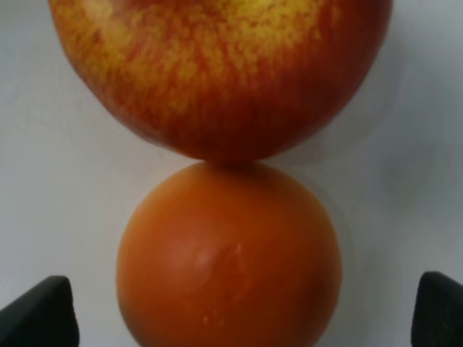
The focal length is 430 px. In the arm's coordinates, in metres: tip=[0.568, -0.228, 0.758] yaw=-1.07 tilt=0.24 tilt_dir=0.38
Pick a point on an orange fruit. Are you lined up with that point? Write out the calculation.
Orange fruit: at (230, 260)
Going straight down, the gripper lands at: (247, 288)
Offset right in the picture ~ -0.005 m
Offset up in the picture ~ 0.014 m
Picture right, in the arm's axes = (cos(yaw), sin(yaw)) = (cos(-1.07), sin(-1.07)) = (0.480, -0.877)
Picture up, in the arm's axes = (-sin(yaw), cos(yaw)) = (0.877, 0.480)
Move = offset right * picture right + offset up * picture up = -0.005 * (0.480, -0.877) + 0.014 * (0.877, 0.480) = (0.010, 0.011) m
Goal = tip + move = (0.568, -0.228) + (0.010, 0.011) = (0.578, -0.217) m
Distance to move = sqrt(0.010**2 + 0.011**2) = 0.015 m
Lined up (within 0.02 m)? 0.015 < 0.02, so yes
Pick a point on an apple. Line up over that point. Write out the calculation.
Apple: at (220, 72)
Going straight down, the gripper lands at: (247, 288)
Offset right in the picture ~ -0.007 m
Offset up in the picture ~ 0.055 m
Picture right, in the arm's axes = (cos(yaw), sin(yaw)) = (cos(-1.07), sin(-1.07)) = (0.480, -0.877)
Picture up, in the arm's axes = (-sin(yaw), cos(yaw)) = (0.877, 0.480)
Move = offset right * picture right + offset up * picture up = -0.007 * (0.480, -0.877) + 0.055 * (0.877, 0.480) = (0.045, 0.033) m
Goal = tip + move = (0.568, -0.228) + (0.045, 0.033) = (0.613, -0.195) m
Distance to move = sqrt(0.045**2 + 0.033**2) = 0.056 m
Lined up before the move (within 0.02 m)? 0.056 >= 0.02, so no
